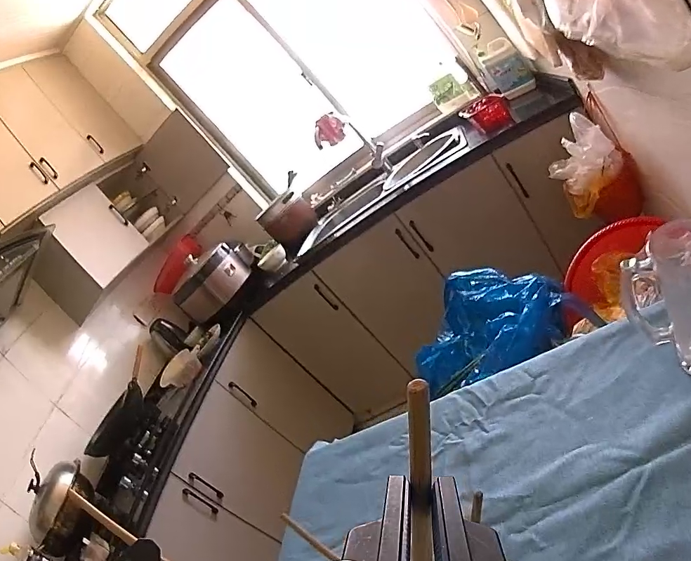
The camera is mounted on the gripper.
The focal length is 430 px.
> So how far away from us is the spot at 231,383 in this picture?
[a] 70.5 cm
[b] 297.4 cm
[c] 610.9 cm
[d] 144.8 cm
d
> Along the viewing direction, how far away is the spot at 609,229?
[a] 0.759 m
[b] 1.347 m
a
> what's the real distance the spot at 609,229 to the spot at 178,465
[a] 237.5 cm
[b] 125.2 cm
b
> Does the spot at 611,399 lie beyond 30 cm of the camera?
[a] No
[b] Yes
b
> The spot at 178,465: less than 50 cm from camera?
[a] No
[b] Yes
a
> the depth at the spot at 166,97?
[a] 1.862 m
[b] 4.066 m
a
